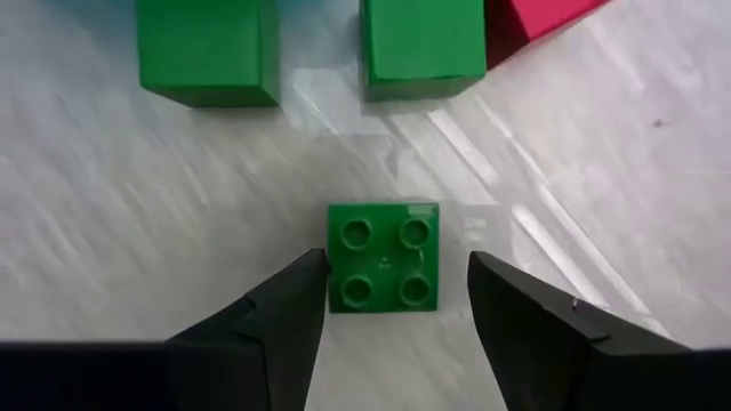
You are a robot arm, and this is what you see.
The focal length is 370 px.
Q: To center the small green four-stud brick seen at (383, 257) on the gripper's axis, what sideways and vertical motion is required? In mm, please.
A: Jog 6 millimetres left and 4 millimetres up.
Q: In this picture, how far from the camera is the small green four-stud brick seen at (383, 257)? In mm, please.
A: That's 107 millimetres.
